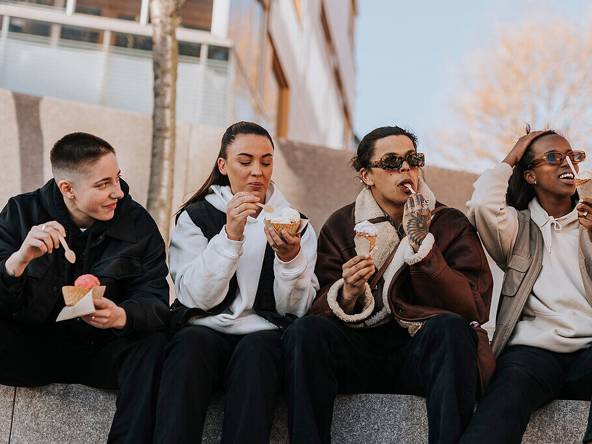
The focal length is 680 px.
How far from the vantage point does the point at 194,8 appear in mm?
9125

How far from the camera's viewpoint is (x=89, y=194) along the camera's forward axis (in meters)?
3.46

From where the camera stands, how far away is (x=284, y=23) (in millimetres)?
13432

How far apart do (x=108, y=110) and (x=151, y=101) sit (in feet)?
6.62

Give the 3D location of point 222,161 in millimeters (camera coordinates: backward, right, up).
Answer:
(-4055, -435, 357)

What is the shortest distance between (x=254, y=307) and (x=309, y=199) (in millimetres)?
3645

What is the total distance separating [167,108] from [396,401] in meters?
4.00

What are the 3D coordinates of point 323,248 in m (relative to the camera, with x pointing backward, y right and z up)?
(-3.86, 0.15, -0.15)

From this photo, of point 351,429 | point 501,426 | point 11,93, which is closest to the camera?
point 501,426

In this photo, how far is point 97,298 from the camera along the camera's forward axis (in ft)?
9.95

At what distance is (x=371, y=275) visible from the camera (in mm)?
3545

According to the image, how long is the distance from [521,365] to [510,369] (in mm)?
110

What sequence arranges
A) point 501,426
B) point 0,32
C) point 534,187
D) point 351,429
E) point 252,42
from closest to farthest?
point 501,426, point 351,429, point 534,187, point 0,32, point 252,42

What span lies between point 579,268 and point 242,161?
1.93 metres

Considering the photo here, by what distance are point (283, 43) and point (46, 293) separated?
10.8 meters

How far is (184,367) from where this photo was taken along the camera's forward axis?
9.82 feet

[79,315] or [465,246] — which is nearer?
[79,315]

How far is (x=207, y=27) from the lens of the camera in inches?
361

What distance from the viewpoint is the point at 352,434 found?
3271 mm

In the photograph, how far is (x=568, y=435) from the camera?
3.14 metres

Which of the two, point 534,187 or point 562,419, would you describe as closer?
point 562,419

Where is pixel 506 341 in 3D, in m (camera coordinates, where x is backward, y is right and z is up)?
(-3.55, 1.10, -0.62)

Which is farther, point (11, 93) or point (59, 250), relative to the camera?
point (11, 93)
